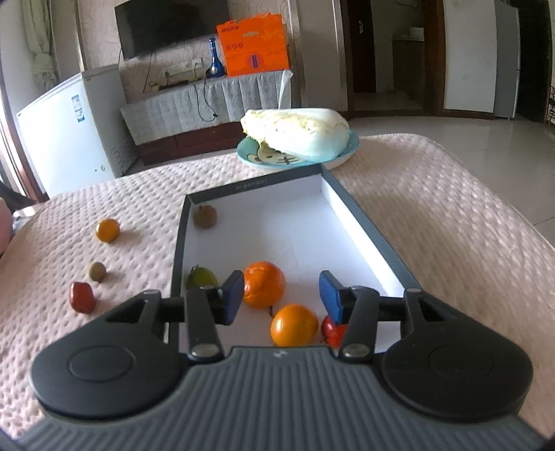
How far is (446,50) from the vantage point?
1634 mm

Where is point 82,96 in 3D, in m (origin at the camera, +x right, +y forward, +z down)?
(-1.296, 1.171, -0.765)

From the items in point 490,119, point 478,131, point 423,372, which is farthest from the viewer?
point 490,119

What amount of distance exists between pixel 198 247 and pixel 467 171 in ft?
1.38

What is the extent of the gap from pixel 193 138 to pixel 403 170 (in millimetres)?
1602

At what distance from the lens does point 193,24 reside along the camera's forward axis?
1.46 metres

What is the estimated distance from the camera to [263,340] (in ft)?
0.59

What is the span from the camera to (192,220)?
0.954 feet

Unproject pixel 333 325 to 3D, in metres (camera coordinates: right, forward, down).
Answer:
(0.034, 0.158, 0.074)

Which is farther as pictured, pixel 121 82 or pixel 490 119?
pixel 490 119

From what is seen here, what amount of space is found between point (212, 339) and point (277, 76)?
1.65 m

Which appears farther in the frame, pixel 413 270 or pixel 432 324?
pixel 413 270

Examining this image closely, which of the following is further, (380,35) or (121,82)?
(380,35)

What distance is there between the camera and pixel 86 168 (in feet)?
4.81

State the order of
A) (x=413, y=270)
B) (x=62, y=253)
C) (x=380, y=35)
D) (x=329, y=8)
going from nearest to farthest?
1. (x=413, y=270)
2. (x=62, y=253)
3. (x=329, y=8)
4. (x=380, y=35)

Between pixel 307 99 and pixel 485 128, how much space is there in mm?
1849

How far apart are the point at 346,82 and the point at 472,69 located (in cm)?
141.5

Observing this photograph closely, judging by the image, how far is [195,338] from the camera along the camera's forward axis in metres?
0.06

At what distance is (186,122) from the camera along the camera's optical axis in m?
1.60

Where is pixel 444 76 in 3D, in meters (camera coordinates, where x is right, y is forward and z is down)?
(1.521, 1.799, -1.282)

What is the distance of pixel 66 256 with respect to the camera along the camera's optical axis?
29.0cm

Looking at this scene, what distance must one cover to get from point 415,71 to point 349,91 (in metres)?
1.19

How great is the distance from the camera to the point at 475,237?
230 millimetres
